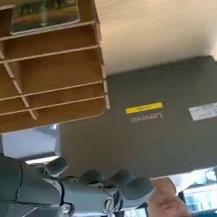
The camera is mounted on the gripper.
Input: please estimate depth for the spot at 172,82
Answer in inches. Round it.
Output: 20
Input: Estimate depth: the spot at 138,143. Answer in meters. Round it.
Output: 0.43
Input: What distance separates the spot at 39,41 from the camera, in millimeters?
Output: 243
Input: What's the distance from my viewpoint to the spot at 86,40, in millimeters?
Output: 245
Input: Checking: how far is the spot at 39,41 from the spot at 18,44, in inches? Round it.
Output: 1
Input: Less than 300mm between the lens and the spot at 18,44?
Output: yes
